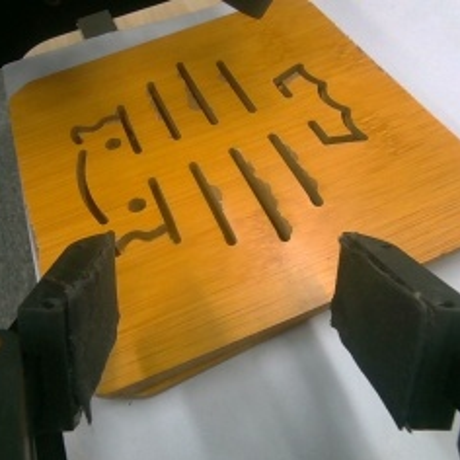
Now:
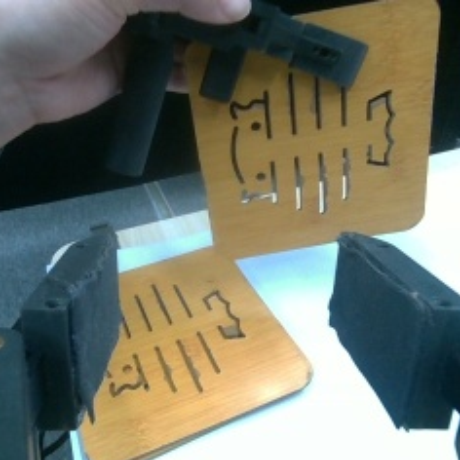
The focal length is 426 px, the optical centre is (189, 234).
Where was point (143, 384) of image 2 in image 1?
[168, 231]
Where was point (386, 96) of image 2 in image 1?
out of view
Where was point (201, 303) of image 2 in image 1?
[271, 86]
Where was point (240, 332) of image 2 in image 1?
[354, 131]
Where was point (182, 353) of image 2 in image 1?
[242, 172]
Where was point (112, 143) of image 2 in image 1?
out of view
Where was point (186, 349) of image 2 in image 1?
[249, 165]
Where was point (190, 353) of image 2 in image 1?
[257, 171]
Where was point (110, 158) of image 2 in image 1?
out of view
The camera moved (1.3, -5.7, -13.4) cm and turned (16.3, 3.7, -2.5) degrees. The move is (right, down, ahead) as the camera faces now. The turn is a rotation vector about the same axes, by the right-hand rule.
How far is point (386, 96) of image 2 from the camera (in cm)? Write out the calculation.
Same point in image 1: out of view, so can't triangulate
Depth by eye ≈ 24.4 cm
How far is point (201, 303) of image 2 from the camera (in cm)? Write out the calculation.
Same point in image 1: (271, 86)
Lens distortion: small
Corrected for the turn = (271, 86) rotated by (-16.3, -3.7, 2.5) degrees = (242, 216)
Parallax in y = 216 − 303 = -87 px
Pixels from centre = 216 − 234 = -18 px
Depth = (focal length × move down − pixels from centre × move ahead) ÷ parallax = (426 × (-5.7) − (-18) × (-13.4)) ÷ (-87) = (-2428.2 − 241.2) ÷ (-87) = -2669.4 ÷ (-87) = 30.7 cm
